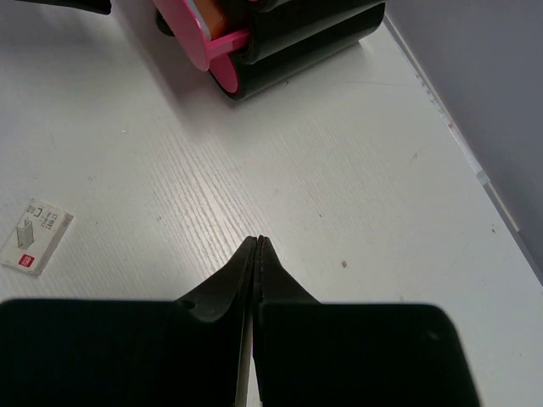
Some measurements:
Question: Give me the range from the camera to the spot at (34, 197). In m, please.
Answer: 0.283 metres.

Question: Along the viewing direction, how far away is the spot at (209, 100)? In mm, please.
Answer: 342 millimetres.

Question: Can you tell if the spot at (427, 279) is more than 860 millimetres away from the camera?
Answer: No.

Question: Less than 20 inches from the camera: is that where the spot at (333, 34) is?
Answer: Yes.

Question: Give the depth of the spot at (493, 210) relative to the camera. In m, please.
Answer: 0.408 metres.

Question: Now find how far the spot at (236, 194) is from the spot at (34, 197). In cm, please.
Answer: 17.6 centimetres.

